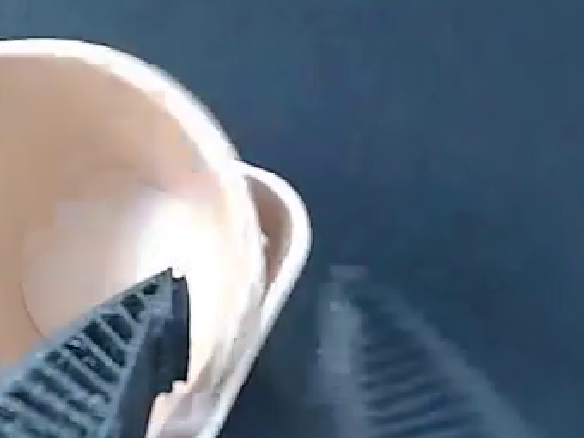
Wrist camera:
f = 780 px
Give me the depth of point (310,155). No need to be exact. Answer: It's about 356 millimeters away.
Report the depth value at point (425,54). No need to be exact. Answer: I'd estimate 374 millimeters.
Next, the distance between point (275,325) and point (425,54). No need to be exact. Answer: Best guess: 149 millimeters.
Give me the depth of point (249,24). No need to be exact. Answer: Point (249,24) sits about 376 millimeters away.
From where this photo was taken, how far away is point (529,285)? No need to be exact. Answer: Approximately 342 millimeters.
please estimate depth for point (95,23)
No need to be exact. Answer: About 373 millimeters from the camera.
